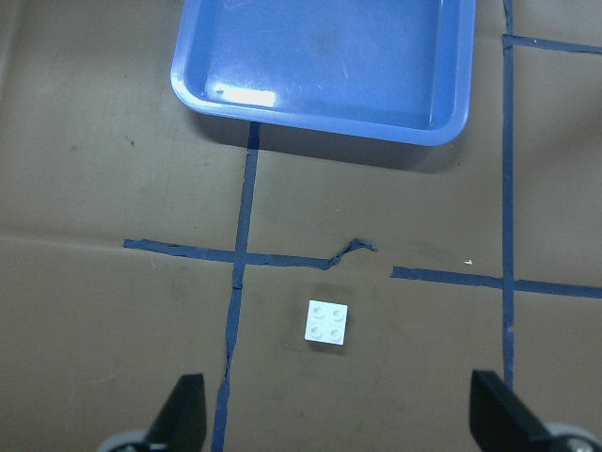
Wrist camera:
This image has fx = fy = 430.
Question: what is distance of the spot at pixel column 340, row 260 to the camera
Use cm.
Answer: 38.4 cm

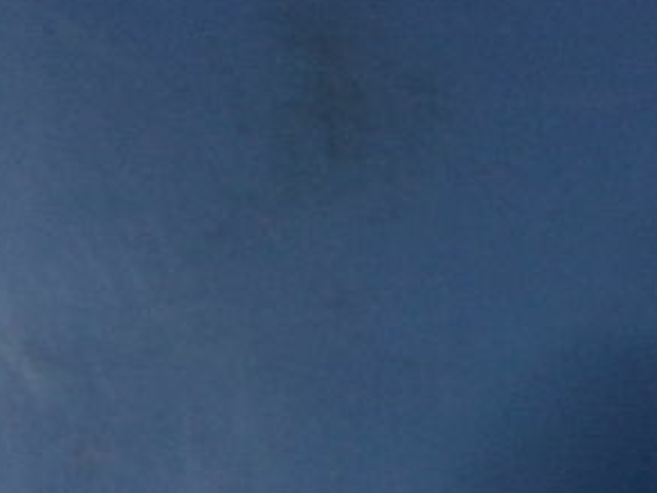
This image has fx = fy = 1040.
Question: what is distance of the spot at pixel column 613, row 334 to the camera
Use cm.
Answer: 13.8 cm

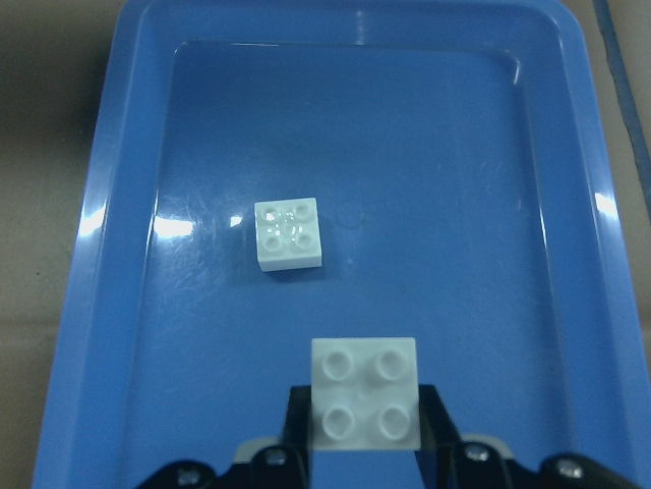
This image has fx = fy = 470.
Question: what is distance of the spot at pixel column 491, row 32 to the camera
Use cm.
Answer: 28.9 cm

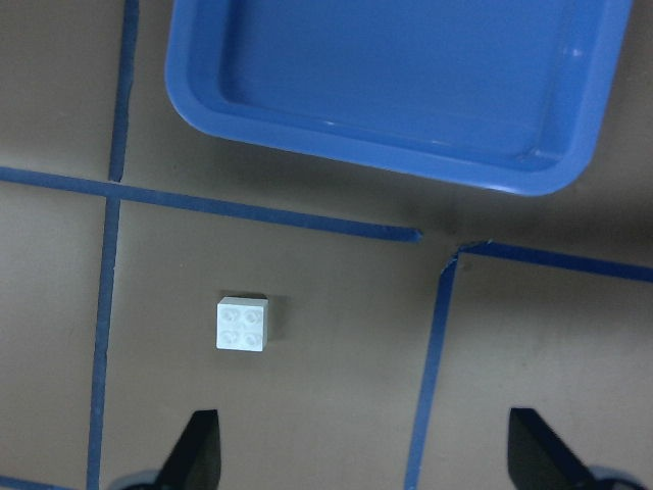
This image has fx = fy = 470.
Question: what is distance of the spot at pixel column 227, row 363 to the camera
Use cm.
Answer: 34.9 cm

